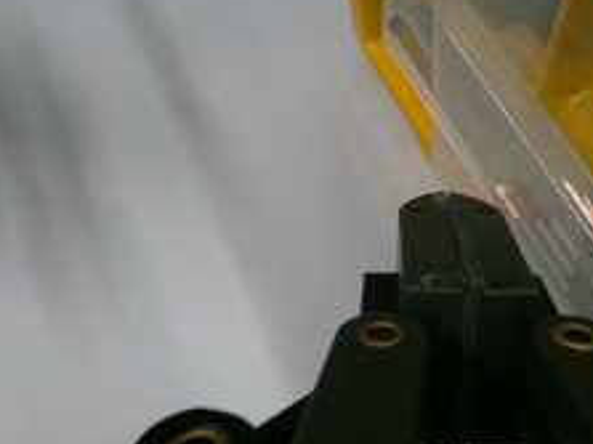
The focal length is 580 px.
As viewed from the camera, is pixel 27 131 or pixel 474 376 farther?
pixel 27 131

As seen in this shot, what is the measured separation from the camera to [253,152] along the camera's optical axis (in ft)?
1.089

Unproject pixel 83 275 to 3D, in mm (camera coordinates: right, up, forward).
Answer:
(-109, -27, 324)

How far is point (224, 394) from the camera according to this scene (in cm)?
28.5

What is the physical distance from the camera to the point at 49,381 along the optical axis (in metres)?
0.305

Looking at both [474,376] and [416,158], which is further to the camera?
[416,158]

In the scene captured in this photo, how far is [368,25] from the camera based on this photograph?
0.303 m

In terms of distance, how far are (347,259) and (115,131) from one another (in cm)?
15.9

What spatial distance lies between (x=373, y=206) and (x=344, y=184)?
0.067 ft

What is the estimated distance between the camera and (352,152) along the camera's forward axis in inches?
12.60

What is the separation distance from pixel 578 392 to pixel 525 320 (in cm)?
1.8

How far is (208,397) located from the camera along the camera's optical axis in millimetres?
286

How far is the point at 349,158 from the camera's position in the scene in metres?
0.319

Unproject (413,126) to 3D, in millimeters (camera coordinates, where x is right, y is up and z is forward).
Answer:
(63, 51, 302)

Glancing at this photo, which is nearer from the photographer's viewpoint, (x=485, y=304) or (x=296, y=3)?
(x=485, y=304)

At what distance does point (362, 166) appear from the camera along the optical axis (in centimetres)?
31.5

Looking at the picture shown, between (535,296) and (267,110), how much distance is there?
280 mm
